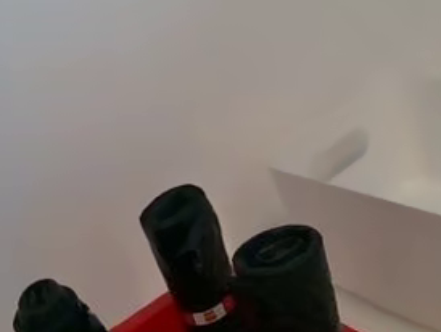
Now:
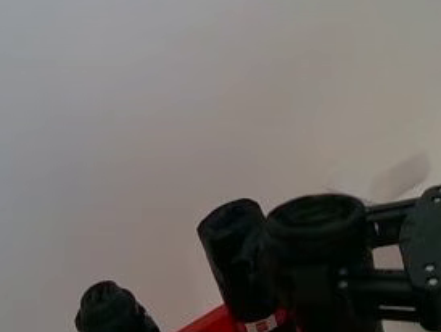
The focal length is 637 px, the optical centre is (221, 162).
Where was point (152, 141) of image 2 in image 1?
[86, 124]
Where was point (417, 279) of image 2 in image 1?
moved
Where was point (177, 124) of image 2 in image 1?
[112, 106]
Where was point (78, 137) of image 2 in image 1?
[6, 123]
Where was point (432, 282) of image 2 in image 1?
moved
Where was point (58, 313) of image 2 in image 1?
out of view
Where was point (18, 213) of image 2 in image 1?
out of view
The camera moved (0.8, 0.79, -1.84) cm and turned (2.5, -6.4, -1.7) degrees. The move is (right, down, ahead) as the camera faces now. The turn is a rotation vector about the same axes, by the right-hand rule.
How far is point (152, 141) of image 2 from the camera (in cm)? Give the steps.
Match in image 1: (86, 124)
Lens distortion: small
With the camera's turn undone = (86, 124) rotated by (-2.5, 6.4, 1.7) degrees = (160, 149)
Disparity in x = 160 - 152 = 8 px, too small to triangulate
Estimated depth ≈ 53.4 cm
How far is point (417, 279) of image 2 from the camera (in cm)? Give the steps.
Match in image 1: it moved, so can't triangulate
Estimated depth ≈ 26.9 cm
